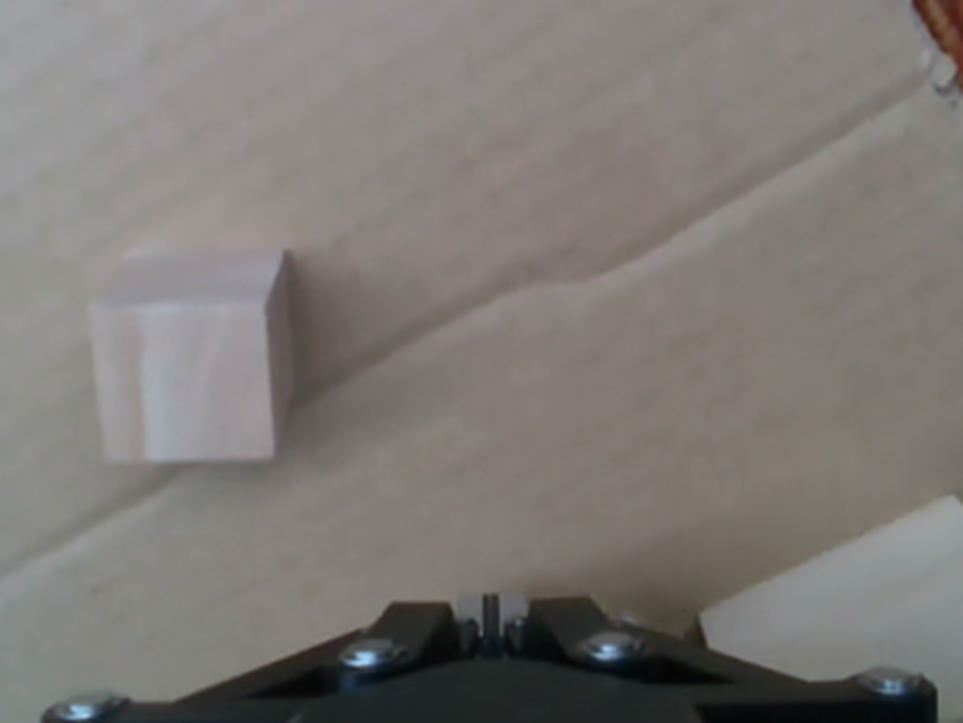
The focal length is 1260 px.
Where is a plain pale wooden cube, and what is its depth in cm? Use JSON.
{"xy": [191, 339], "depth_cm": 21.8}
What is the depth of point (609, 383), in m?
0.258
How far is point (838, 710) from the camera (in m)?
0.126
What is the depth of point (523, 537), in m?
0.269
